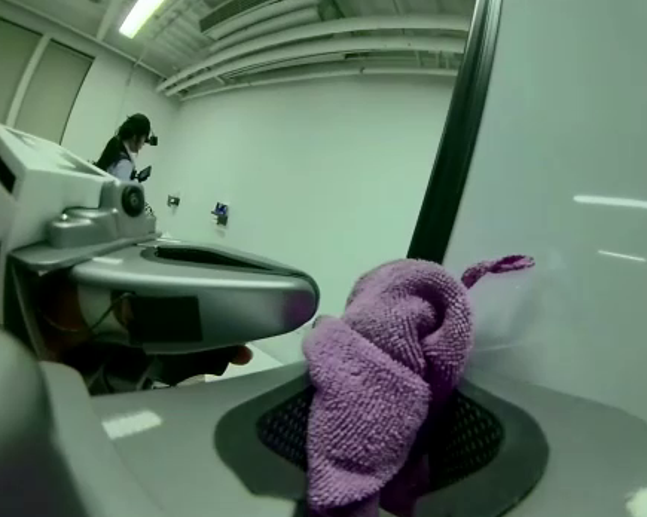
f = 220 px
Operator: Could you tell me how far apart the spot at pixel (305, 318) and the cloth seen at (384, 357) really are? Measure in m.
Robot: 0.051
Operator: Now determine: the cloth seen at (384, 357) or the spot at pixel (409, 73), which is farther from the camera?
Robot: spot at pixel (409, 73)
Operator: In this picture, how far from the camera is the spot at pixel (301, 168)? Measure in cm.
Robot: 178.6
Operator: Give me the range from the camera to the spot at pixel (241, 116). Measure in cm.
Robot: 222.3
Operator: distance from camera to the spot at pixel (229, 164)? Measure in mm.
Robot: 2260
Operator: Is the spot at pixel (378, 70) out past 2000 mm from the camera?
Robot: No
